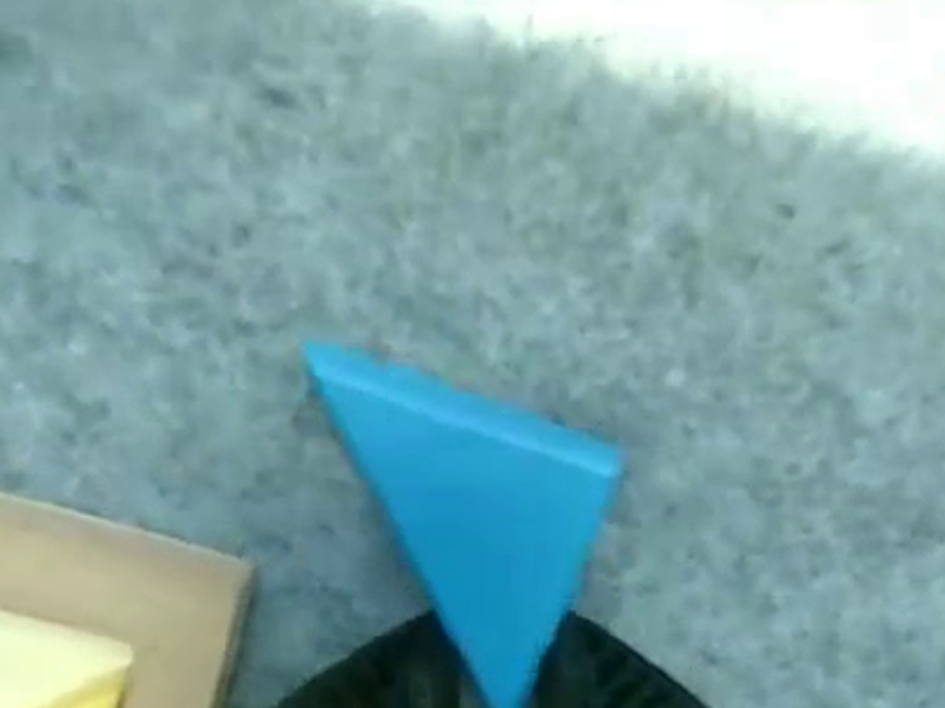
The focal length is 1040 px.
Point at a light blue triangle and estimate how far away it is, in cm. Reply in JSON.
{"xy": [465, 500], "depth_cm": 10.3}
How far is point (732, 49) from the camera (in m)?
0.10
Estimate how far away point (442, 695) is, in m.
0.11
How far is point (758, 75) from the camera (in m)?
0.10
